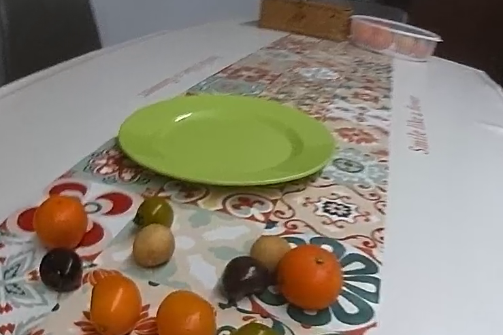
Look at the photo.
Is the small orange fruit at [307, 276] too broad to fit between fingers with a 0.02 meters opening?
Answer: Yes.
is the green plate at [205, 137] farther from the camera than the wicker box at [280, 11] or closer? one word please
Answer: Closer.
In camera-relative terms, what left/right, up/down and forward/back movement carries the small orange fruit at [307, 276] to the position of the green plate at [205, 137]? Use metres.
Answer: 0.103 meters to the left, 0.120 meters up and 0.183 meters forward.
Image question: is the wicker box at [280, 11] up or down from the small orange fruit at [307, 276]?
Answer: Up.
